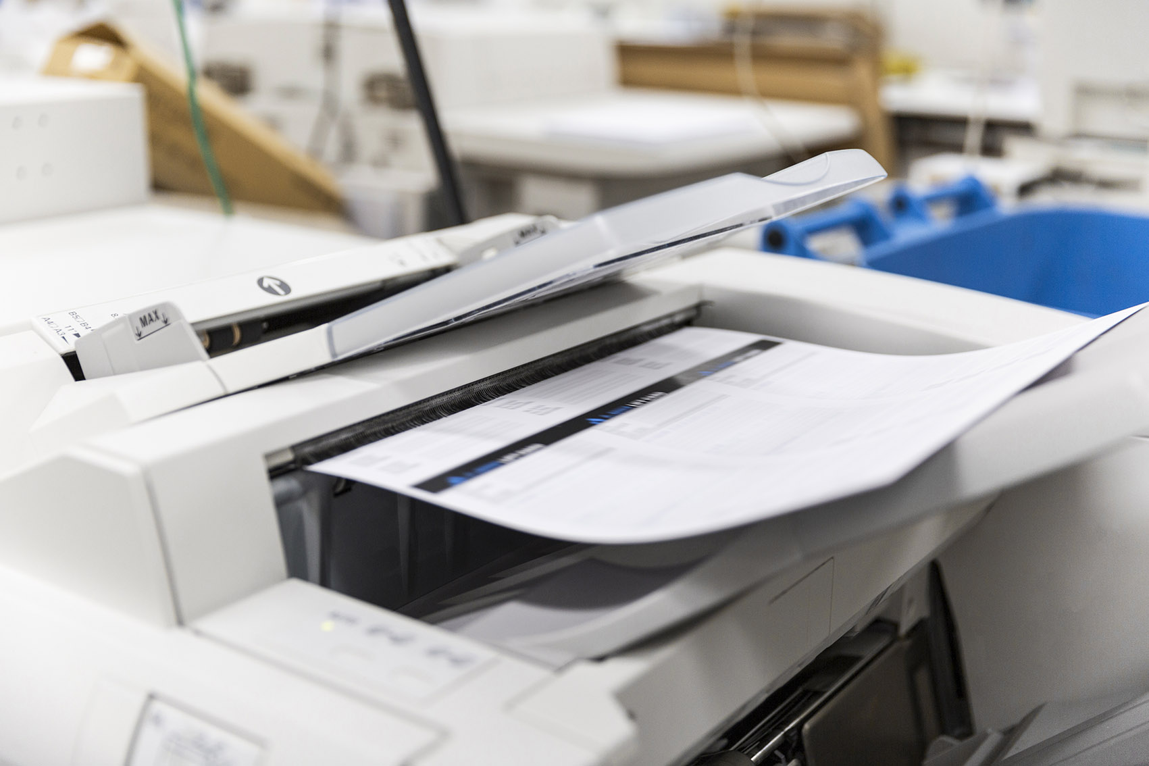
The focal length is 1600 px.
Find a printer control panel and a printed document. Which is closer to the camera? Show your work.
Printer control panel: pixel (349, 642), depth ≈ 59.7 cm
Printed document: pixel (701, 434), depth ≈ 68.9 cm
Depths: 59.7 < 68.9
Closer to the camera: printer control panel
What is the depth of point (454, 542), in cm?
76.4
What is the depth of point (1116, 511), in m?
0.801
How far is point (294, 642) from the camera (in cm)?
59.7
